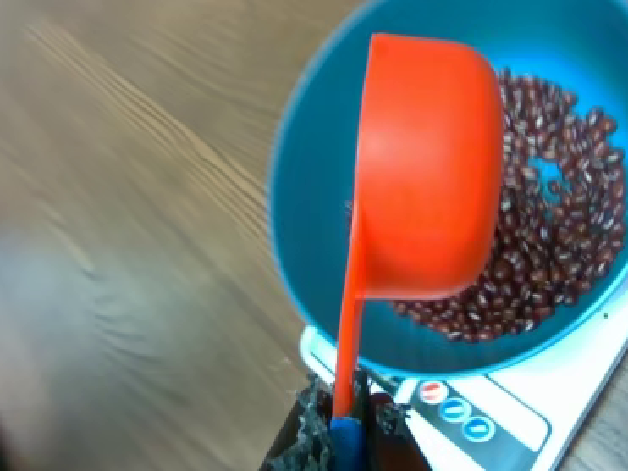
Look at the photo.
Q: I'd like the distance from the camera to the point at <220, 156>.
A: 0.454 m
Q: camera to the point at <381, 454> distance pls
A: 0.069 m
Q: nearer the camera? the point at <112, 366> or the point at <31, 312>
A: the point at <112, 366>
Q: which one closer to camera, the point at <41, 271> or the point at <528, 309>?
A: the point at <528, 309>
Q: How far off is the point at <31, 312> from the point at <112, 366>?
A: 0.169 m
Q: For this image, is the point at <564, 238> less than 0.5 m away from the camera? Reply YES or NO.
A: YES
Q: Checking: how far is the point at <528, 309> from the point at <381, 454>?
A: 0.173 m
